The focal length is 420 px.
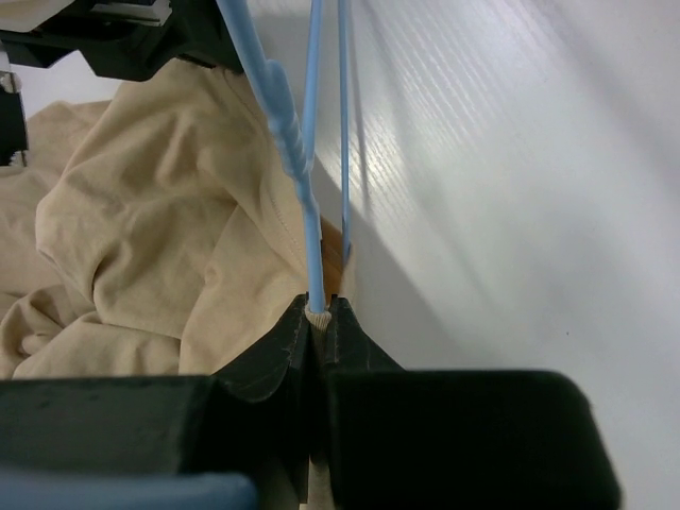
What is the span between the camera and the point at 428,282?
24.2 centimetres

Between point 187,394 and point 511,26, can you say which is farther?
point 511,26

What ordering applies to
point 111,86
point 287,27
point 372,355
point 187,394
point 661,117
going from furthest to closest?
point 111,86 → point 287,27 → point 661,117 → point 372,355 → point 187,394

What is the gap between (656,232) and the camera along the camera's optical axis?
0.212 m

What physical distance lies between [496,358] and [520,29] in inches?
7.05

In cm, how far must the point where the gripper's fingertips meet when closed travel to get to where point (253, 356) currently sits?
6.0

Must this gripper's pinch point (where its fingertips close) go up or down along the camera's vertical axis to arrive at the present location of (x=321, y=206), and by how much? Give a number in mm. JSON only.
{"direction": "up", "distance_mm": 48}

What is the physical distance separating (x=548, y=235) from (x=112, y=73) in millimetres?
217

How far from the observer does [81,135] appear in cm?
28.5

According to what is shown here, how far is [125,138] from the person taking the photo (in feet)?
0.824

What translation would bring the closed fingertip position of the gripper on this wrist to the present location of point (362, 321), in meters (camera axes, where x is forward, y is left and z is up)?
(0.105, -0.018, -0.022)

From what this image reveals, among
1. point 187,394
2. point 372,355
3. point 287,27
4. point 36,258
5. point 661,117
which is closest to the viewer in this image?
point 187,394

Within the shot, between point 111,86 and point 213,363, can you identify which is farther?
point 111,86

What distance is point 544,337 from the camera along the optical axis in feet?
0.757

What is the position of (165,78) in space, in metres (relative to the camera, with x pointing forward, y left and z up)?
(0.253, 0.109, 0.109)

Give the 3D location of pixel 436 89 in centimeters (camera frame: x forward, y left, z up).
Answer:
(22.9, -5.1, 9.1)

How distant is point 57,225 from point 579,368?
0.963 feet

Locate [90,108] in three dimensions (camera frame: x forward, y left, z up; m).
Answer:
(0.278, 0.171, 0.099)

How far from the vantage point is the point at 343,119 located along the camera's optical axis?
9.48 inches

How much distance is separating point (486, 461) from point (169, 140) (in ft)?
0.872

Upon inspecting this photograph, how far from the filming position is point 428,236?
9.41 inches

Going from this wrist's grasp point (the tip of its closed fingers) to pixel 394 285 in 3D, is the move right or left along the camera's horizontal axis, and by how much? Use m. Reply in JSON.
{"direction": "right", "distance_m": 0.037}

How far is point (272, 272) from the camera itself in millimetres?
233

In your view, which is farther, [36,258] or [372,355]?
[36,258]

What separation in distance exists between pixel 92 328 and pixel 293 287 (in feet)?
0.390

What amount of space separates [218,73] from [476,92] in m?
0.152

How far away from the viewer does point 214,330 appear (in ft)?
0.727
